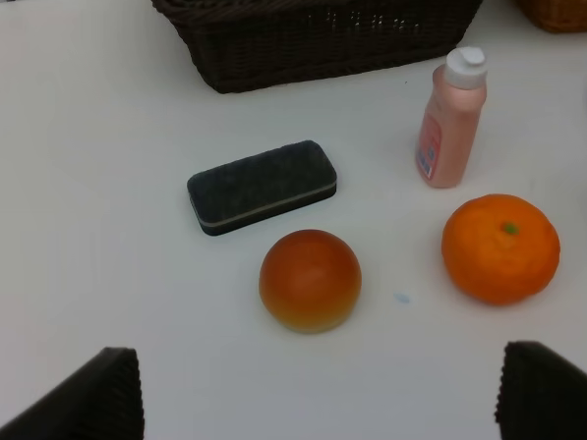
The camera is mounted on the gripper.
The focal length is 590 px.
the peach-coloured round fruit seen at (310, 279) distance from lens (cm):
33.8
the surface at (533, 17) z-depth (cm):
57.3
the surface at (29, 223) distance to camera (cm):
42.0
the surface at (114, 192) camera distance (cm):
43.9
